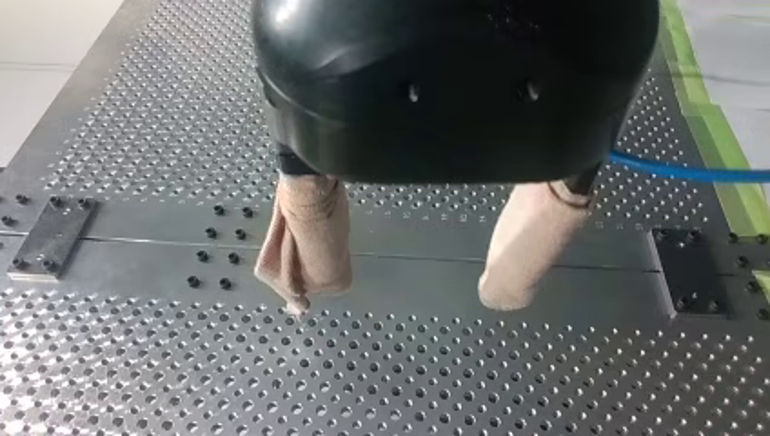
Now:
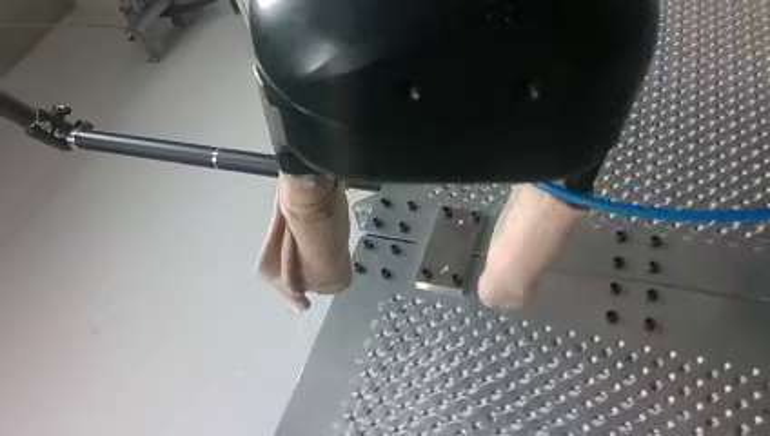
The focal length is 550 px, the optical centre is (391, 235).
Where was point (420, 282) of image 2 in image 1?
[13, 272]
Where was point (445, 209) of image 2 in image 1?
[52, 199]
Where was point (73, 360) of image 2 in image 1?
out of view
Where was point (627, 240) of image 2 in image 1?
[225, 213]
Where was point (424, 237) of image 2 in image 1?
[27, 228]
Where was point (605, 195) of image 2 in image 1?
[215, 175]
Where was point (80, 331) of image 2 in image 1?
out of view
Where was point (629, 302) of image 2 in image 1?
[214, 266]
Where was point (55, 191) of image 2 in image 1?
out of view
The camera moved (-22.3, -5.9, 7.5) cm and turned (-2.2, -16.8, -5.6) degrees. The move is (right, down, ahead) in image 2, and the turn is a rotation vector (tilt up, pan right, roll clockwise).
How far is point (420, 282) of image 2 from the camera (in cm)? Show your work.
In image 1: (13, 272)
Lens distortion: small
With the camera's turn undone = (13, 272) rotated by (2.2, 16.8, 5.6) degrees = (215, 222)
Disparity in x = 215 - 420 = -205 px
Pixels from centre = 215 - 391 = -176 px
Depth = (focal length * move right - pixels from centre * move ahead) / disparity = (550 * (-22.3) - (-176) * 7.5) / (-205) = (-12265 - (-1320)) / (-205) = -10945 / (-205) = 53.4 cm
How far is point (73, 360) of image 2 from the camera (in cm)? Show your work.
In image 1: out of view, so can't triangulate
Depth ~ 139.2 cm
